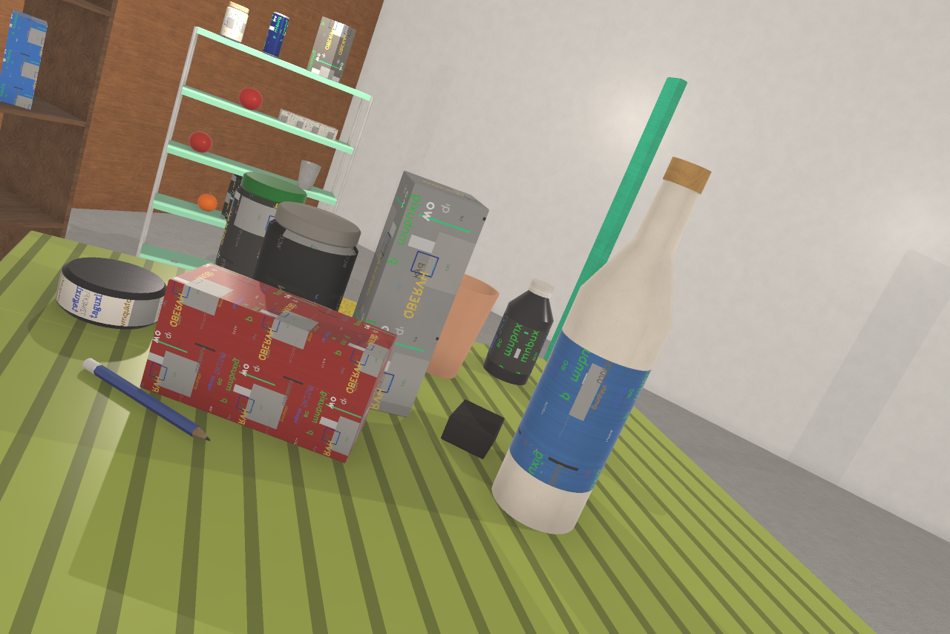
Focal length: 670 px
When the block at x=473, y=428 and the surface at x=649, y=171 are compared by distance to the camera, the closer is the block at x=473, y=428.
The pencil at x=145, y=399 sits 481 millimetres from the camera.
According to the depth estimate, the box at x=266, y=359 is 495 millimetres from the camera.
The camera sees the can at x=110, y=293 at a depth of 561 millimetres.
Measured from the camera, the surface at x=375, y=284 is 590 millimetres away.
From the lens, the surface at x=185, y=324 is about 491 millimetres away.
